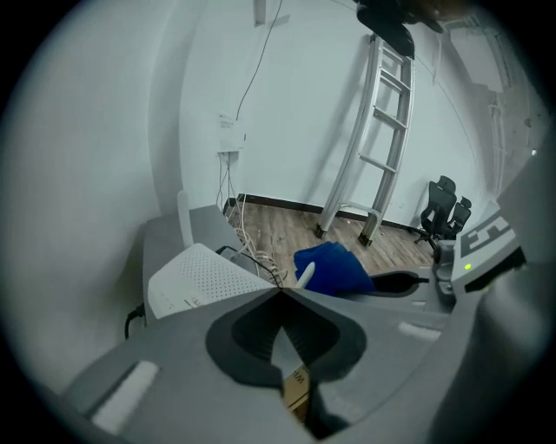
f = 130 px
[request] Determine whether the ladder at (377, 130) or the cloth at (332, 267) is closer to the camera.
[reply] cloth
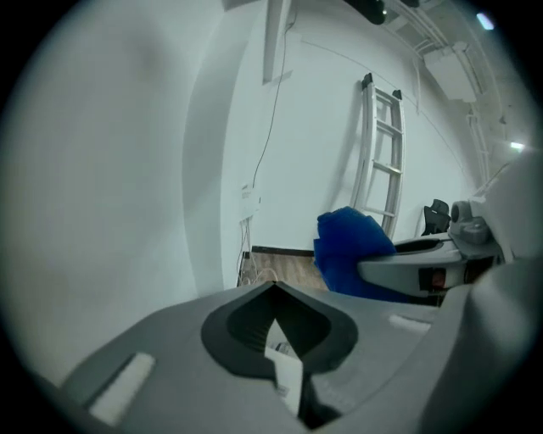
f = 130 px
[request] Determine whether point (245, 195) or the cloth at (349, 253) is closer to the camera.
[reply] cloth at (349, 253)
